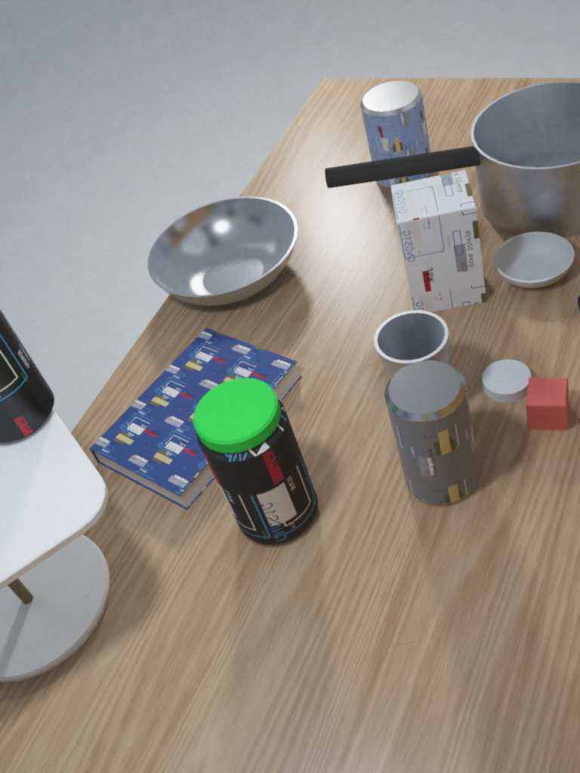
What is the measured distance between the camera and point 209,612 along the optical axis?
0.77 metres

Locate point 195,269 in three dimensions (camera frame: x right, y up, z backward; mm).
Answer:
(-115, 143, -1102)

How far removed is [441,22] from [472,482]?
257.0 cm

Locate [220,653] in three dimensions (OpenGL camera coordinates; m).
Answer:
(-0.057, -0.221, -0.745)

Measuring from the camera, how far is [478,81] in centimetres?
125.4

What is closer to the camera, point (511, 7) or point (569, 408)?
point (569, 408)

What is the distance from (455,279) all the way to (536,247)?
0.12 meters

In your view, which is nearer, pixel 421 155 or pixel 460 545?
pixel 460 545

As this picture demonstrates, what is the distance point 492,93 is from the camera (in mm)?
1225

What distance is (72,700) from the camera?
748 millimetres

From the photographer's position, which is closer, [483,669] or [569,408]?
[483,669]

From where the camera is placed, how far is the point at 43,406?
73.2 centimetres

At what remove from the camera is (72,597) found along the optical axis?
81.0cm

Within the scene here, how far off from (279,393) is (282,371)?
23 mm

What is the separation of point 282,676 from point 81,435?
0.37 meters

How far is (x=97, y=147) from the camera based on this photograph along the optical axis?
2.96 metres

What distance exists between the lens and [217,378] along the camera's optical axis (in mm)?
936
